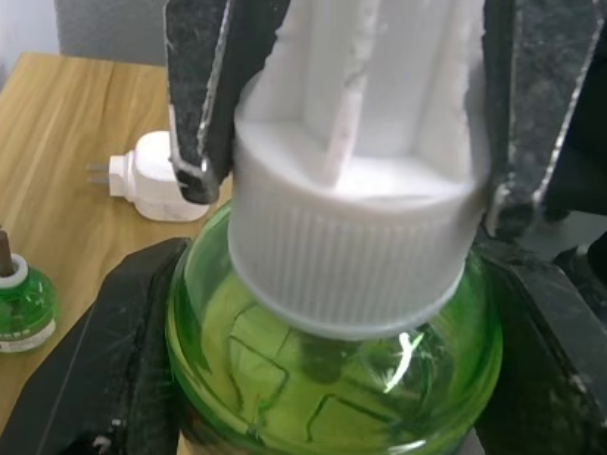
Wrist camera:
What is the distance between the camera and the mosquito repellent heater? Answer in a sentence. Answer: The range from the camera to the mosquito repellent heater is 36.9 centimetres.
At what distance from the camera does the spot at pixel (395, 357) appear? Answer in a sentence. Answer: The picture puts the spot at pixel (395, 357) at a depth of 6.6 centimetres.
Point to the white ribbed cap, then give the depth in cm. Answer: (366, 133), 5.4 centimetres
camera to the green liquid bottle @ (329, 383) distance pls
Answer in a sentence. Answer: The green liquid bottle @ (329, 383) is at a depth of 6.5 centimetres.
